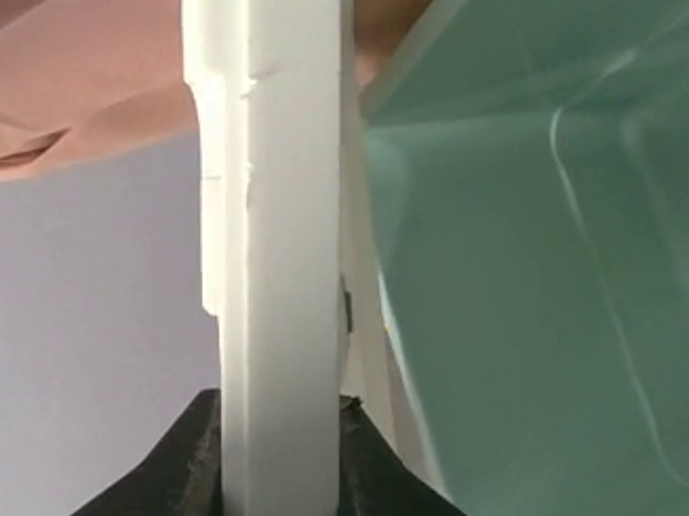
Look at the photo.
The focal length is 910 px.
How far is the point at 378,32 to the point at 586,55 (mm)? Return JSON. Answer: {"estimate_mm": 97}
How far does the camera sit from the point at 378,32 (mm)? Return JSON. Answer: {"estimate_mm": 333}
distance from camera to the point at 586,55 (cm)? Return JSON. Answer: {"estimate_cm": 37.8}
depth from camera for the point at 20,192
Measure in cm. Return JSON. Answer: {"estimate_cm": 90.2}
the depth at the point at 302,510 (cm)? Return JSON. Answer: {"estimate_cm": 10.2}
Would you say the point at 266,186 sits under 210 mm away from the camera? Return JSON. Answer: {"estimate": true}
